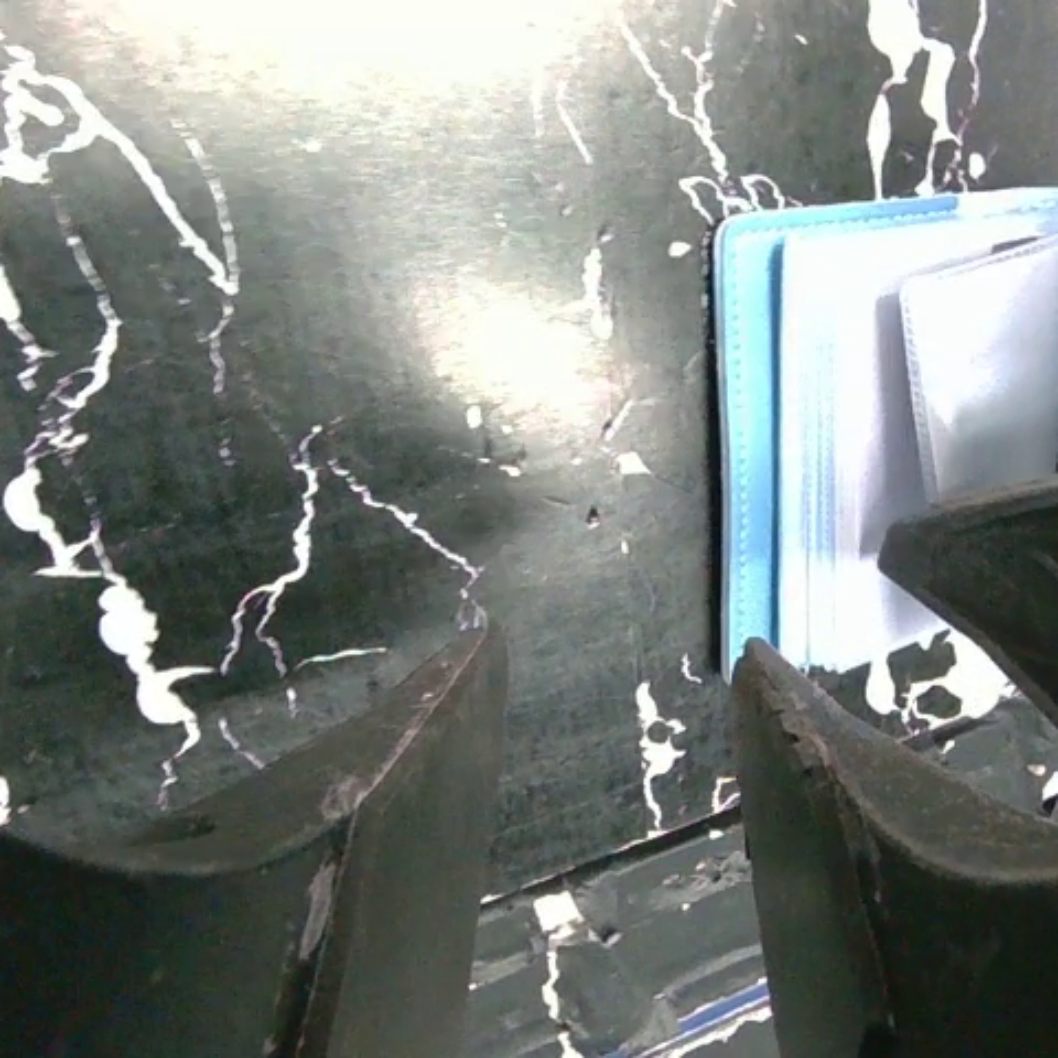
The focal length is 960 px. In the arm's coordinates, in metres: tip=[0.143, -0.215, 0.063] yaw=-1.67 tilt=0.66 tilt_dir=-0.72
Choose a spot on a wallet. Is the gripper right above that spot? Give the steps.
Wallet: pixel (951, 329)
Where the gripper would land: (514, 549)
Error right in the image ≈ 0.097 m
Error up in the image ≈ 0.040 m
Image right, in the arm's axes = (cos(yaw), sin(yaw)) = (cos(-1.67), sin(-1.67)) = (-0.099, -0.995)
Image up, in the arm's axes = (-sin(yaw), cos(yaw)) = (0.995, -0.099)
Move = error right × image right + error up × image up = 0.097 × (-0.099, -0.995) + 0.040 × (0.995, -0.099) = (0.030, -0.100) m
Goal = tip + move = (0.143, -0.215) + (0.030, -0.100) = (0.173, -0.315) m
Distance to move = √(0.030² + (-0.100)²) = 0.104 m
Lined up (within 0.02 m)? 0.104 ≥ 0.02, so no
